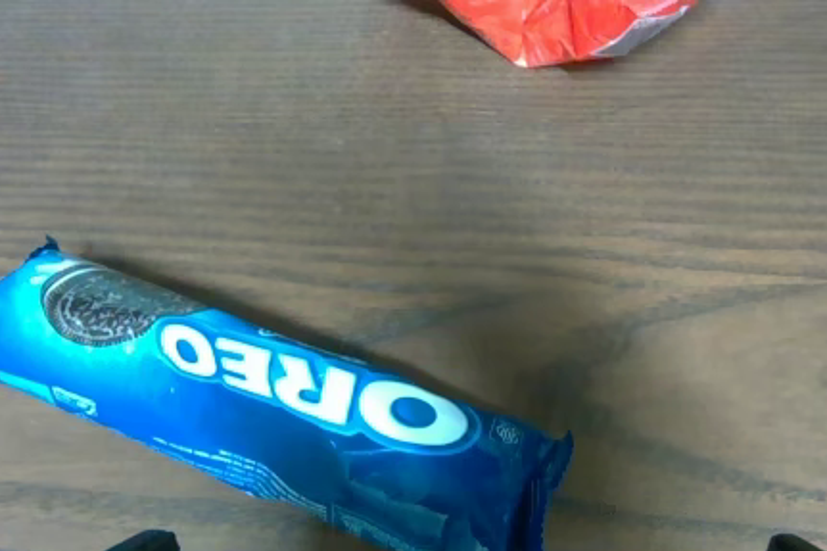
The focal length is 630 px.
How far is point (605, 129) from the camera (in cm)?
24.1
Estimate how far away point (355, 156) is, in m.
0.24
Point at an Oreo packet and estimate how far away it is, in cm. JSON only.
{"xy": [428, 473], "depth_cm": 15.9}
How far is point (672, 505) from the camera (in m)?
0.19
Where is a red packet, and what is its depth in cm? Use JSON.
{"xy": [547, 31], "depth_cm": 23.9}
